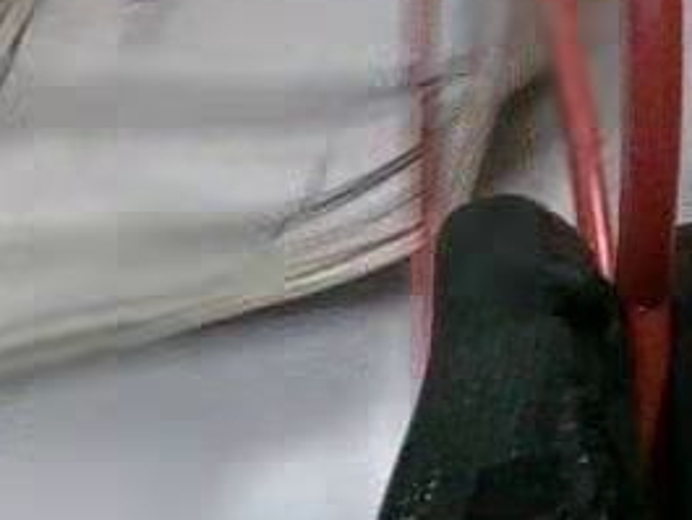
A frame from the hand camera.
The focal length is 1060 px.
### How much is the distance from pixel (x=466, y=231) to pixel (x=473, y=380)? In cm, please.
2 centimeters

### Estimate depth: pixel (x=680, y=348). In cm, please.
7 centimeters

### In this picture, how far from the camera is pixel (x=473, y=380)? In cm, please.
7 centimeters

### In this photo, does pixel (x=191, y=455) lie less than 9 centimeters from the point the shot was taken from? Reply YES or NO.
NO

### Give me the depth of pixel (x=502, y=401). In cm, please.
7 centimeters

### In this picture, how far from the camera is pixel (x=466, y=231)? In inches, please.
3 inches

